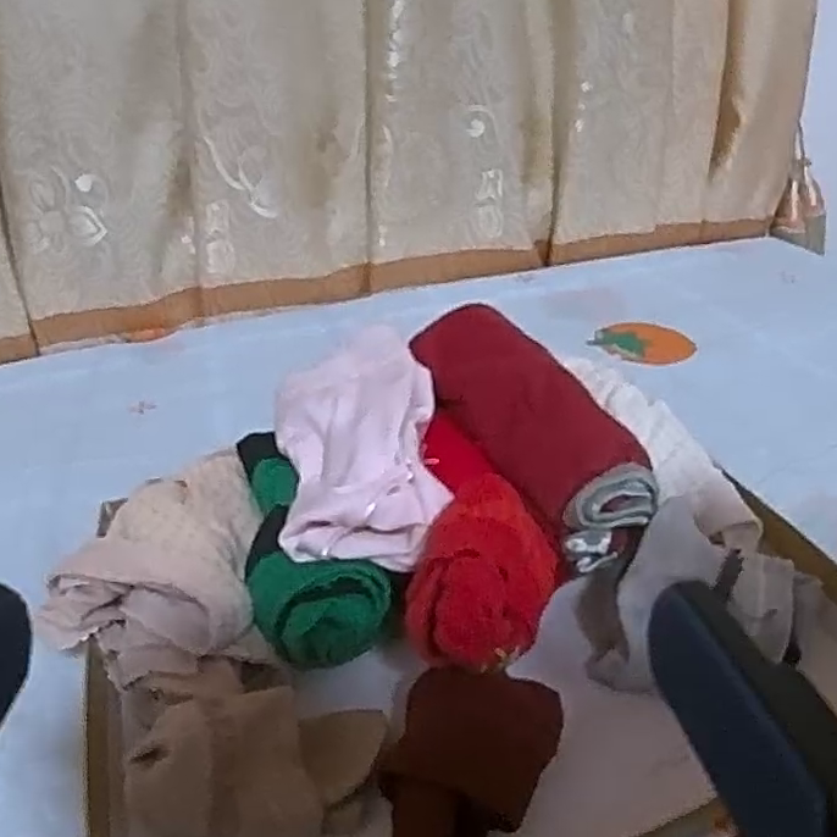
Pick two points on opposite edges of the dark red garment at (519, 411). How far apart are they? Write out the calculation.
Physical size ≈ 5.4 cm
Edge pixels: (481, 446), (565, 371)
Apparent size = √((565 - 481)² + (446 - 371)²) = 113 px
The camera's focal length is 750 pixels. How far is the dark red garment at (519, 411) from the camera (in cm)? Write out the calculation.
Distance = focal length × physical size / apparent size = 750 × 5.4 / 113 = 35.8 cm
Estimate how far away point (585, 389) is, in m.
0.33
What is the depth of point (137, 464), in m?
0.47
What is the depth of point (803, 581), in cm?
26.5
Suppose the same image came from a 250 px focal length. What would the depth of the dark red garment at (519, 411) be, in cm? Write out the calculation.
Distance = focal length × physical size / apparent size = 250 × 5.4 / 113 = 11.9 cm
